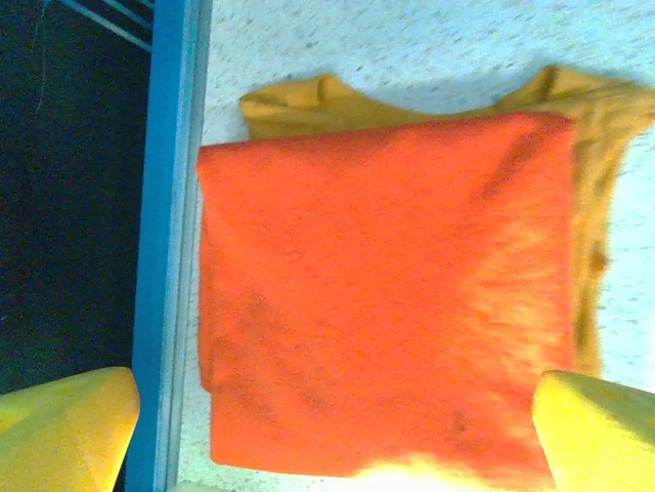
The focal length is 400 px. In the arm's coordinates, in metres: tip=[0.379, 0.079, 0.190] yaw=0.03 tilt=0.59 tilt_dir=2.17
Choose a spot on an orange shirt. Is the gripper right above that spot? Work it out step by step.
Orange shirt: at (384, 297)
Spot straight below the gripper: (417, 313)
Offset right in the image ≈ -0.018 m
Offset up in the image ≈ 0.008 m
Image right, in the arm's axes = (cos(yaw), sin(yaw)) = (cos(0.03), sin(0.03)) = (1.000, 0.030)
Image up, in the arm's axes = (-sin(yaw), cos(yaw)) = (-0.030, 1.000)
Move = offset right × image right + offset up × image up = -0.018 × (1.000, 0.030) + 0.008 × (-0.030, 1.000) = (-0.018, 0.007) m
New position = tip + move = (0.379, 0.079) + (-0.018, 0.007) = (0.361, 0.086) m
Distance to move = √((-0.018)² + 0.007²) = 0.019 m
Lined up (within 0.02 m)? 0.019 < 0.02, so yes
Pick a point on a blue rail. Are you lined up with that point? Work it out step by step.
Blue rail: at (169, 205)
Spot straight below the gripper: (417, 313)
Offset right in the image ≈ -0.215 m
Offset up in the image ≈ 0.073 m
Image right, in the arm's axes = (cos(yaw), sin(yaw)) = (cos(0.03), sin(0.03)) = (1.000, 0.030)
Image up, in the arm's axes = (-sin(yaw), cos(yaw)) = (-0.030, 1.000)
Move = offset right × image right + offset up × image up = -0.215 × (1.000, 0.030) + 0.073 × (-0.030, 1.000) = (-0.217, 0.067) m
New position = tip + move = (0.379, 0.079) + (-0.217, 0.067) = (0.162, 0.146) m
Distance to move = √((-0.217)² + 0.067²) = 0.227 m
Lined up (within 0.02 m)? 0.227 ≥ 0.02, so no
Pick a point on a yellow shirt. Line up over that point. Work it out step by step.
Yellow shirt: at (593, 205)
Spot straight below the gripper: (417, 313)
Offset right in the image ≈ 0.089 m
Offset up in the image ≈ 0.057 m
Image right, in the arm's axes = (cos(yaw), sin(yaw)) = (cos(0.03), sin(0.03)) = (1.000, 0.030)
Image up, in the arm's axes = (-sin(yaw), cos(yaw)) = (-0.030, 1.000)
Move = offset right × image right + offset up × image up = 0.089 × (1.000, 0.030) + 0.057 × (-0.030, 1.000) = (0.087, 0.060) m
New position = tip + move = (0.379, 0.079) + (0.087, 0.060) = (0.466, 0.139) m
Distance to move = √(0.087² + 0.060²) = 0.106 m
Lined up before the move (within 0.02 m)? 0.106 ≥ 0.02, so no
